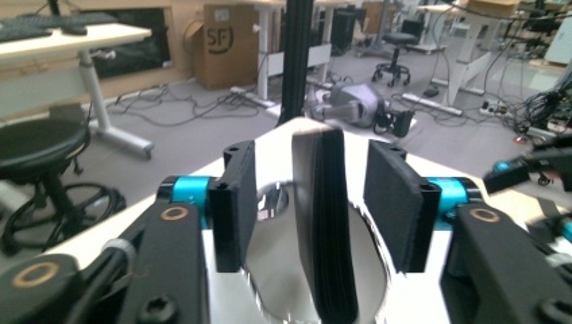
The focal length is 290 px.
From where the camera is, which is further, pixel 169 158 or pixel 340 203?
pixel 169 158

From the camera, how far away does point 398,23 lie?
11.178 ft

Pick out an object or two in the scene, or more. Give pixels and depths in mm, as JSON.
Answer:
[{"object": "phone", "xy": [324, 223], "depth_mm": 151}]

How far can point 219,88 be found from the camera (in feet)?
8.110

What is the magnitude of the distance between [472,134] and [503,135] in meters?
0.226

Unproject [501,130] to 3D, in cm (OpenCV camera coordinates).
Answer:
(159.6, -23.6, 215.6)

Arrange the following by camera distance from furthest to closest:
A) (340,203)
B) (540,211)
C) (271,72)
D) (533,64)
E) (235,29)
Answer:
(533,64)
(235,29)
(271,72)
(540,211)
(340,203)

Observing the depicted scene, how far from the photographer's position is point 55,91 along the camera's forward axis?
139.9 cm

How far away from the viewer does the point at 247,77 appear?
102.30 inches

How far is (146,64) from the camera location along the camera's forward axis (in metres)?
2.299

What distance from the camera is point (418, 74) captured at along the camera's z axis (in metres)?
3.198

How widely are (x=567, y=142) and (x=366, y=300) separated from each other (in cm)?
24.5

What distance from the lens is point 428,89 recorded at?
273.1 cm

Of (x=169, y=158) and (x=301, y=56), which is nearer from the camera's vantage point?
(x=301, y=56)

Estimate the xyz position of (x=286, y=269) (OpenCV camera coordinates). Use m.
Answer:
(0.000, 0.069, 0.188)

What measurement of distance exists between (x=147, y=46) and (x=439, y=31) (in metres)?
3.241

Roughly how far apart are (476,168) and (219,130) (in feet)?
5.129

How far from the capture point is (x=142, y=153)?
157.6cm
